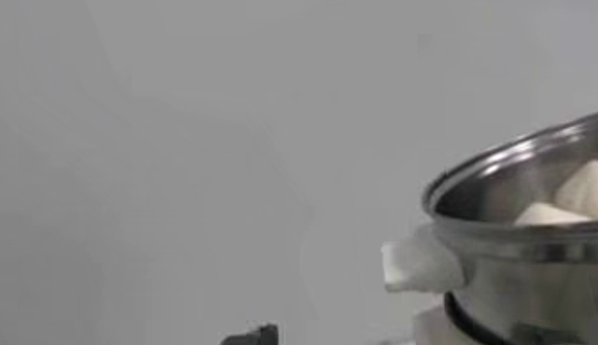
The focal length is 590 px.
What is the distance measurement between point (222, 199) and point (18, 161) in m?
0.217

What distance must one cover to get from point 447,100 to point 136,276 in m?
0.397

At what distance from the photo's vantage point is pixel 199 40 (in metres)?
0.635

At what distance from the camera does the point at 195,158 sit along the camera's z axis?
2.147ft

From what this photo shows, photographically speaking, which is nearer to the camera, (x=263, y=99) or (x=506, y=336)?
(x=506, y=336)

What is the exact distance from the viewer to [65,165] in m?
0.661

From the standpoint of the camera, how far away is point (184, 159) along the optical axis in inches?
25.80

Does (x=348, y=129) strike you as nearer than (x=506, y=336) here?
No

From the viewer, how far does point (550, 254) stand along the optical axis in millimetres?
249

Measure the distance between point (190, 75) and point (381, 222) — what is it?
261 millimetres

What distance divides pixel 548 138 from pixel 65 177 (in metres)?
0.498

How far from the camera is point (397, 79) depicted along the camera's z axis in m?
0.633

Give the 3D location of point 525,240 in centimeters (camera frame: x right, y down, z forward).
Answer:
(10.4, 3.1, 25.7)

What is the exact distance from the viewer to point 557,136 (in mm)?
455

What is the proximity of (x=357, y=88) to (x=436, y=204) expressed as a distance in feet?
0.942

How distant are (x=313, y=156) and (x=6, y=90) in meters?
0.327

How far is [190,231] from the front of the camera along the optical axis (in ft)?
2.190

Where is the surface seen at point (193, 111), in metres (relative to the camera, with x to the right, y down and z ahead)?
(-0.110, -0.064, 0.647)

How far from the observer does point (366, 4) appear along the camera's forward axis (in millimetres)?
622

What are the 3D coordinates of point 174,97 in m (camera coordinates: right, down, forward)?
(-0.130, -0.079, 0.645)
